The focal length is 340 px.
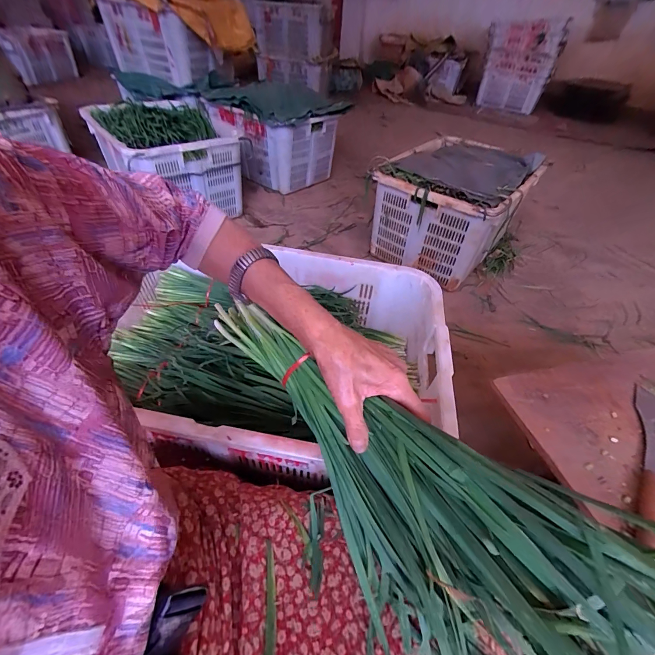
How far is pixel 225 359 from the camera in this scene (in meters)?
0.62

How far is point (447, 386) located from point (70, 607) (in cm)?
48.1

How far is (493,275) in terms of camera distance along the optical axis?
4.513 ft

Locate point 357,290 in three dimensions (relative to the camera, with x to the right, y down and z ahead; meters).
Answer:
(0.072, -0.088, 0.804)

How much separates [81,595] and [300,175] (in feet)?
5.93

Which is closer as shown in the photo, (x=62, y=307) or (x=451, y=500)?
(x=62, y=307)

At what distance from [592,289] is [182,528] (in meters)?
1.66

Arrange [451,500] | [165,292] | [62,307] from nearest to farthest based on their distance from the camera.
[62,307], [451,500], [165,292]

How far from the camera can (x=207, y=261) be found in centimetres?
34.5

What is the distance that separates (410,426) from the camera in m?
0.27

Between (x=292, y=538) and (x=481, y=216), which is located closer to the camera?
(x=292, y=538)

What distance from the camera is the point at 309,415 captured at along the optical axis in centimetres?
35.2

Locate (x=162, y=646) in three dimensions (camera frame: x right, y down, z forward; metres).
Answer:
(-0.124, 0.240, 0.254)

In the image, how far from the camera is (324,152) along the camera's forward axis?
171.1 cm

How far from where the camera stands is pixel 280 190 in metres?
1.81

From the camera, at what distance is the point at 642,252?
5.382 ft

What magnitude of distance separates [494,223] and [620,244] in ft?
3.57

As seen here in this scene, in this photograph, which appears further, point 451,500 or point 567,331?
point 567,331

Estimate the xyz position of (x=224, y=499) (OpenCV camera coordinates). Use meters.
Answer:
(-0.134, 0.223, 0.437)

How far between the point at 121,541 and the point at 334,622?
238 millimetres

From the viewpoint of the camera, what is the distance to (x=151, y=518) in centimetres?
23.9

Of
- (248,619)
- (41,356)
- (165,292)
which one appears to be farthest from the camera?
(165,292)

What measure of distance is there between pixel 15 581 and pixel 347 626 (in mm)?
305
